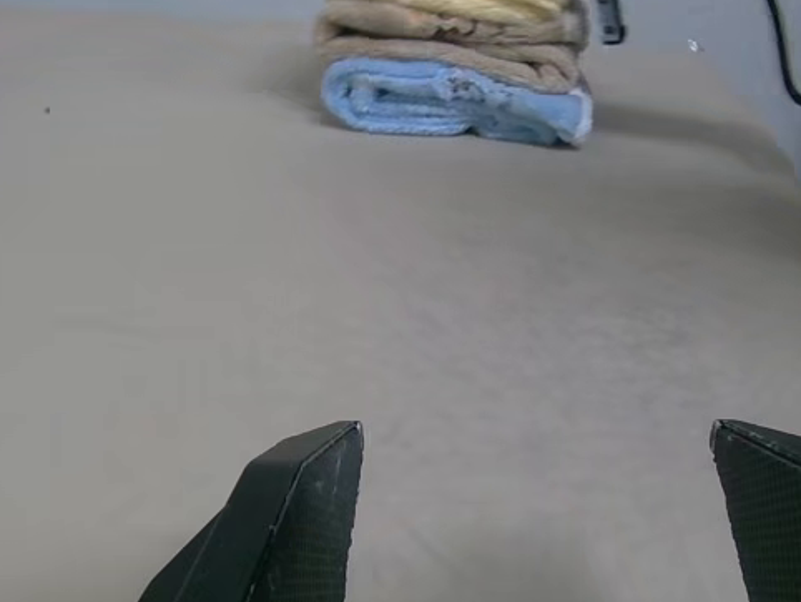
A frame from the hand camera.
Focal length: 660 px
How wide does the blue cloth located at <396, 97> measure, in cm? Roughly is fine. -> 4 cm
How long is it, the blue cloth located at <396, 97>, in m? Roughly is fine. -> 0.16 m
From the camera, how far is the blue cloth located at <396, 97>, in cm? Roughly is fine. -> 39 cm
